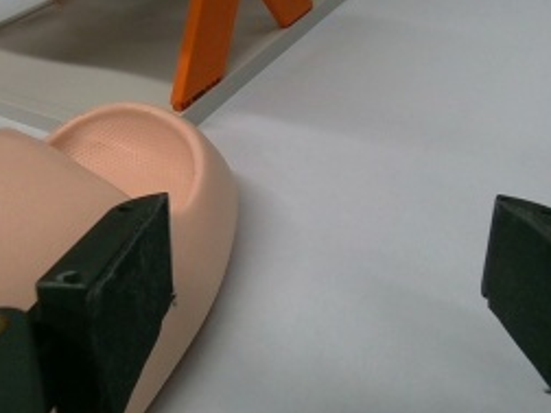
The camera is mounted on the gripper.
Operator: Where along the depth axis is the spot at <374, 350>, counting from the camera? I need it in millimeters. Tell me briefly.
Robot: The camera is separated from the spot at <374, 350> by 151 mm.
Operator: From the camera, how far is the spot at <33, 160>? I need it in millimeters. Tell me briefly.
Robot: The camera sees the spot at <33, 160> at a depth of 140 mm.
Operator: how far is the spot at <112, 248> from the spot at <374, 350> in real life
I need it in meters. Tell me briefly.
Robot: The spot at <112, 248> lies at a distance from the spot at <374, 350> of about 0.102 m.
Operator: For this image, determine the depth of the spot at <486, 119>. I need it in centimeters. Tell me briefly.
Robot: The camera is separated from the spot at <486, 119> by 23.2 cm.
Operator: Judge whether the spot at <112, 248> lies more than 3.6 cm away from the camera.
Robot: yes
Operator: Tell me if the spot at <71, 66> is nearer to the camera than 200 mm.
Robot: no
